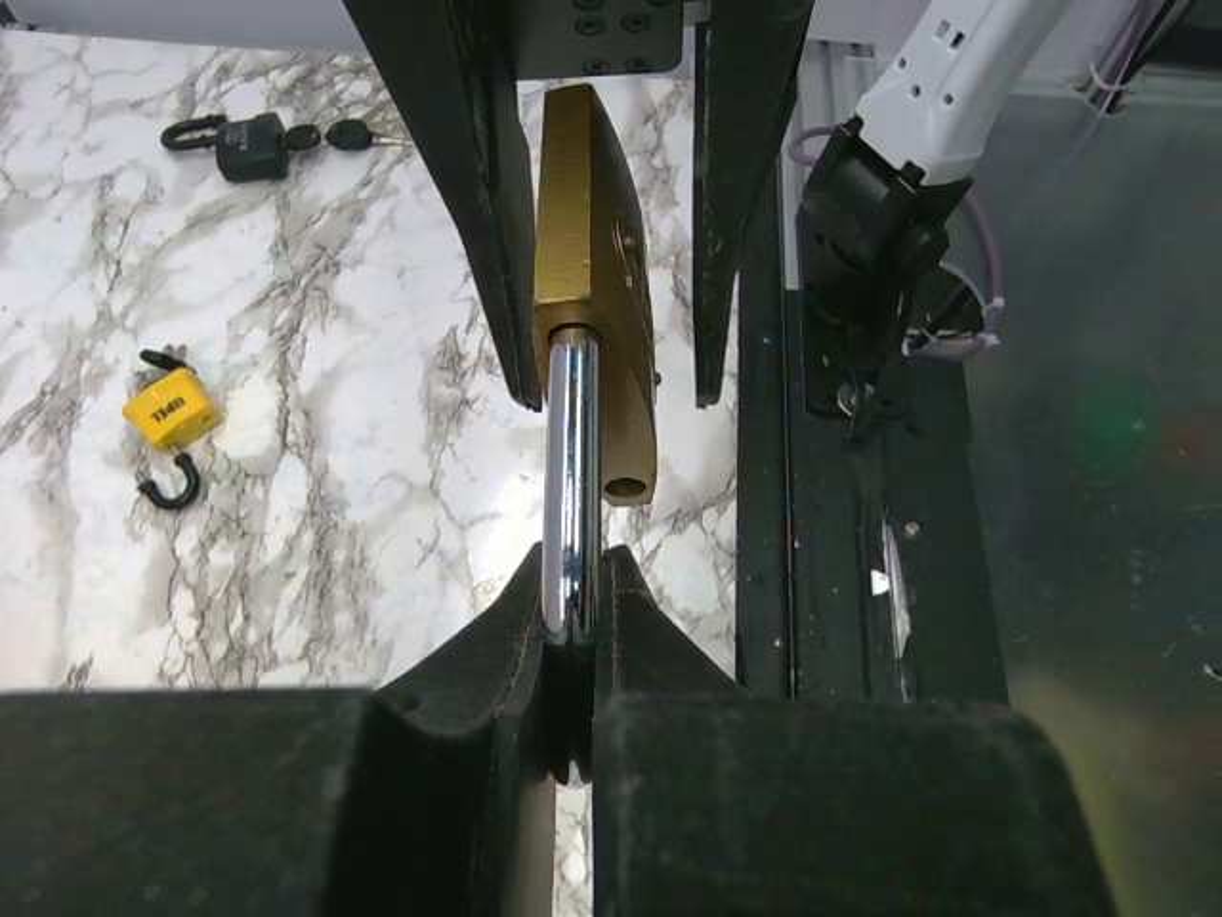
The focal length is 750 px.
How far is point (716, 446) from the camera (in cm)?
50.7
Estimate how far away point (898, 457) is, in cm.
50.3
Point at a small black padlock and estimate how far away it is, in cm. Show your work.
Pixel: (256, 148)
Opposite edges: (239, 120), (242, 183)
Size in pixels = √((242 − 239)² + (183 − 120)²) = 63 px
Physical size ≈ 5.1 cm
Depth = focal length × physical size / size in pixels = 750 × 5.1 / 63 = 60.7 cm
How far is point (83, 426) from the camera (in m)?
0.500
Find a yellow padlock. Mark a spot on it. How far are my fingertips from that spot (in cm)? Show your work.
Where the fingertips would meet: pixel (584, 562), depth ≈ 14.9 cm
Yellow padlock: pixel (172, 411), depth ≈ 47.7 cm
Forward = object depth − fingertip depth = 47.7 − 14.9 = 32.8 cm
Right of the fingertips ≈ -27.9 cm
Down from the fingertips ≈ -5.5 cm
Total distance = √(forward² + right² + down²) = √(32.8² + (-27.9)² + (-5.5)²) = 43.4 cm
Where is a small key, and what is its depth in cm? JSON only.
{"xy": [350, 134], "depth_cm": 61.5}
